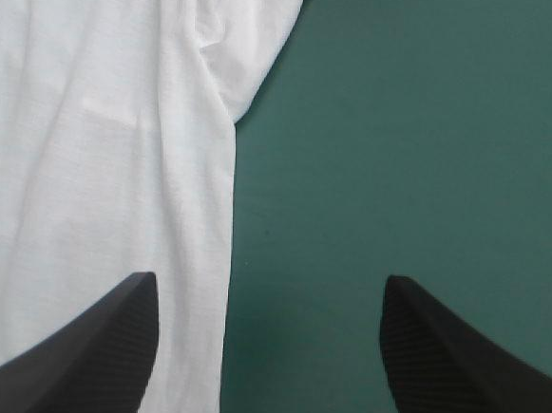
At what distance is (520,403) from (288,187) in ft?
0.791

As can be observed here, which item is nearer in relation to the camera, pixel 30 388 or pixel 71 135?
pixel 30 388

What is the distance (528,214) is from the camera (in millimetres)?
318

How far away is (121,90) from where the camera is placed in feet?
0.982

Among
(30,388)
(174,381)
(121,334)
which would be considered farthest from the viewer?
(174,381)

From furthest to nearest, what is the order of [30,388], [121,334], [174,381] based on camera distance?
[174,381] → [121,334] → [30,388]

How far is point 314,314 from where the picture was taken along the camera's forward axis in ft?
0.961

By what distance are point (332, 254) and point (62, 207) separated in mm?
170

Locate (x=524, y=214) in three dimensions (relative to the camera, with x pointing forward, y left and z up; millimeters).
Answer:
(318, -165, -5)

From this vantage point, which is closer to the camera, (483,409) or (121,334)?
(483,409)

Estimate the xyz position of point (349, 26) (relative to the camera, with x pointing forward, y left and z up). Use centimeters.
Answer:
(33.2, -5.2, 12.9)

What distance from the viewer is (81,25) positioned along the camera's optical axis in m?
0.310

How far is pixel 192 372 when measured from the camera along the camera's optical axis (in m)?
0.272

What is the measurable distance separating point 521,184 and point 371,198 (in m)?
0.103

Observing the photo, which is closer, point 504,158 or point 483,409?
point 483,409

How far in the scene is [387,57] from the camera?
33.0 cm

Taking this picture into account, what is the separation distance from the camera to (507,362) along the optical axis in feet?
0.273

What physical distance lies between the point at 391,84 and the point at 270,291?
16.6cm

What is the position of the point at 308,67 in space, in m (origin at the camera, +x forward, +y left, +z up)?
(0.323, -0.022, 0.096)

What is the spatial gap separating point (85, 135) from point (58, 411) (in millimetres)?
251

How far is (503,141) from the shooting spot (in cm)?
32.6

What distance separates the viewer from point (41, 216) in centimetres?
28.4

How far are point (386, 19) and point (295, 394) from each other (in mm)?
260
